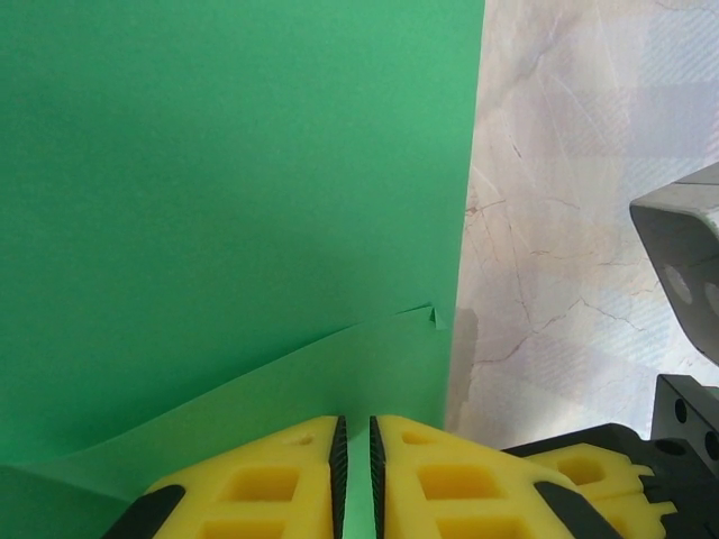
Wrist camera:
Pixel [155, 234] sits 6.1 centimetres from the camera.
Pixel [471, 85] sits 10.1 centimetres from the camera.
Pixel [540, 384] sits 15.8 centimetres from the camera.
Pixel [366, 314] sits 9.0 centimetres from the camera.
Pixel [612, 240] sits 17.7 centimetres from the camera.
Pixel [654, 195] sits 9.9 centimetres from the camera.
